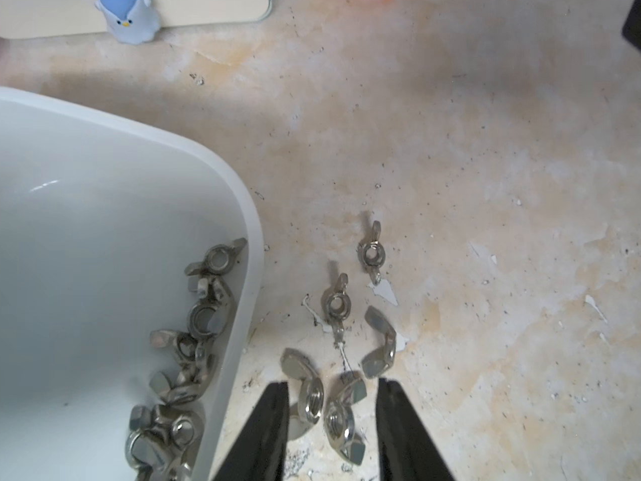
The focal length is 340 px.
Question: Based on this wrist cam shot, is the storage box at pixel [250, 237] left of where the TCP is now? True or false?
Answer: True.

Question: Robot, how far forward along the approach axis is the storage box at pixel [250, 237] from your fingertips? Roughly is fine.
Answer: 2 inches from the fingertips.

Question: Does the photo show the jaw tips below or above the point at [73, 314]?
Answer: The jaw tips appear below the point at [73, 314] in the photo.

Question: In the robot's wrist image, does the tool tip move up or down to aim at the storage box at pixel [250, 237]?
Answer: Up, in its own frame.

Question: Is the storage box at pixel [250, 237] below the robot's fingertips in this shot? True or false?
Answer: False.

